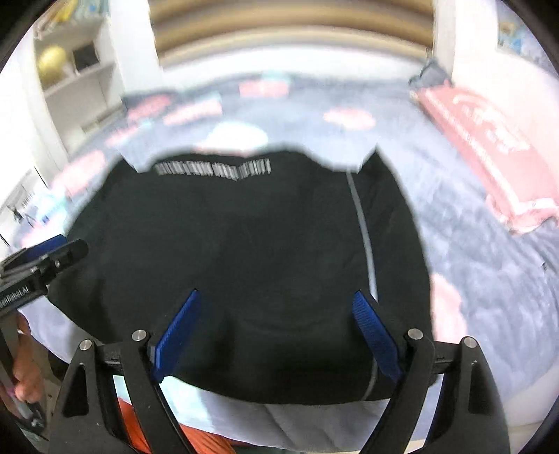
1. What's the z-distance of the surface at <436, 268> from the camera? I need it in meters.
About 0.209 m.
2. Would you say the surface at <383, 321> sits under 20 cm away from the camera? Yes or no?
Yes.
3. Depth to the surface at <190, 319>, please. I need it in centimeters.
The surface at <190, 319> sits about 9.4 cm away.
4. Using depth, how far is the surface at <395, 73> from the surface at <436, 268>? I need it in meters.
They're about 1.044 m apart.
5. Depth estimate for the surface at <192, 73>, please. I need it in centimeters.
It's 82.0 cm away.
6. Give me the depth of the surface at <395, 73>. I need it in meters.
About 0.718 m.
